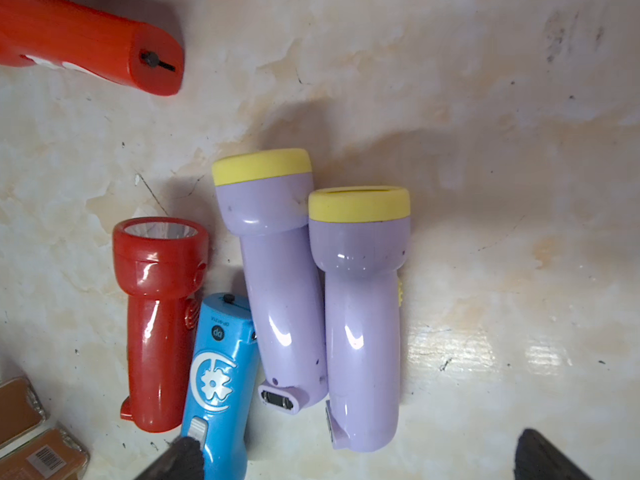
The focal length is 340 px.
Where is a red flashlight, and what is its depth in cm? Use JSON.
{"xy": [159, 245], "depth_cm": 16.9}
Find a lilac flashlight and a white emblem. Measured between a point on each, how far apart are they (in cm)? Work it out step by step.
Lilac flashlight: pixel (359, 225), depth ~ 13.6 cm
White emblem: pixel (212, 393), depth ~ 18.5 cm
Difference in the image plane ~ 11.4 cm
Depth difference = 18.5 - 13.6 = 4.9 cm
Total distance = sqrt(difference in the image plane**2 + depth difference**2) = sqrt(11.4**2 + 4.9**2) = 12.4 cm
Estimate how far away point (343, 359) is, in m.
0.16
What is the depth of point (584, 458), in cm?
17.2
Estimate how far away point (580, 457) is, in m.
0.17
